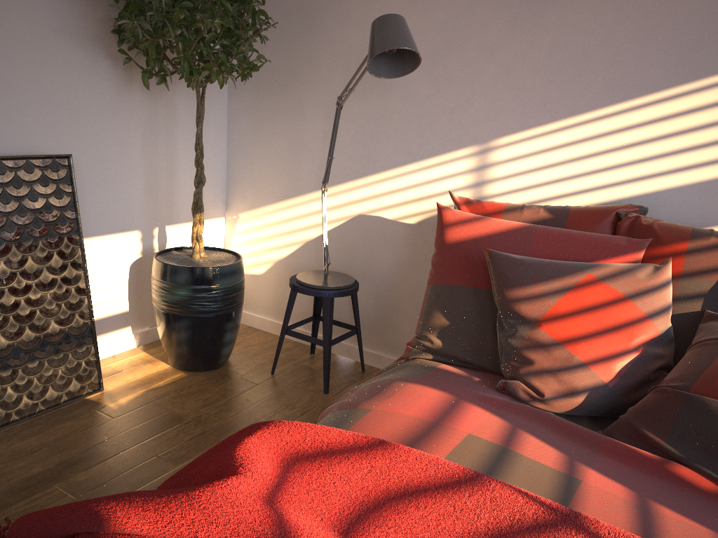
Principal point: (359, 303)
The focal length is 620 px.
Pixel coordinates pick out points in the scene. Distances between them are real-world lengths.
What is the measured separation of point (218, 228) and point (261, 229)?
0.91 ft

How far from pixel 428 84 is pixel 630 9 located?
85 cm

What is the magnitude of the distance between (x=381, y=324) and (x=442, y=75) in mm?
1227

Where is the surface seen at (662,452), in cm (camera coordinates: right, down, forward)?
(77, 38, 157)

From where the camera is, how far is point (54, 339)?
2.55 metres

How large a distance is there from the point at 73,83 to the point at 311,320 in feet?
4.96

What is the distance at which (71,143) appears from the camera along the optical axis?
2.68 m

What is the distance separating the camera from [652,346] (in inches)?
72.8

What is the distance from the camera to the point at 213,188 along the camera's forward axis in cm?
346

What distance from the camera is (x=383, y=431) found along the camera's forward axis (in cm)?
154

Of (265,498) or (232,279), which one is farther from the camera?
(232,279)

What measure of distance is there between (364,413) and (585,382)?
0.64 metres

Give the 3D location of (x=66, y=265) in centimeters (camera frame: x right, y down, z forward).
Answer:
(-121, -16, 256)

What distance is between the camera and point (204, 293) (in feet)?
9.27

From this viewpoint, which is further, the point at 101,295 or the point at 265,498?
the point at 101,295

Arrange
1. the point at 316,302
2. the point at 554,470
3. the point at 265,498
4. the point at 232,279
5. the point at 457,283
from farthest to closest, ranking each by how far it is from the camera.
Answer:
the point at 316,302
the point at 232,279
the point at 457,283
the point at 554,470
the point at 265,498

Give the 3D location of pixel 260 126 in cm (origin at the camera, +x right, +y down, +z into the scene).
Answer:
(-53, -94, 331)

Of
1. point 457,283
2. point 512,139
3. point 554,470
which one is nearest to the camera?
point 554,470

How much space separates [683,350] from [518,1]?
1510 millimetres

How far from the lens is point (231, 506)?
1.10m

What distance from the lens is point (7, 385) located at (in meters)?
2.40

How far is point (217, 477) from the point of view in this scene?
1284 millimetres

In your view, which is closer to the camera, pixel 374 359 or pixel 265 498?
pixel 265 498
